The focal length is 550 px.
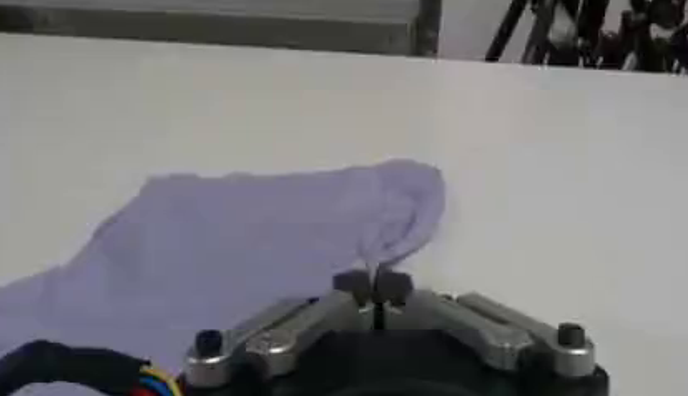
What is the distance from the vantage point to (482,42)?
3.823 feet

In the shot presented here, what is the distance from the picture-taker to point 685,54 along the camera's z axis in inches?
34.66

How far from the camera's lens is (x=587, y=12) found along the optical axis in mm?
808

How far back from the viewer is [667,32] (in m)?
0.868

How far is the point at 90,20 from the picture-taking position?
1.216m

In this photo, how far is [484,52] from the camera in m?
1.179
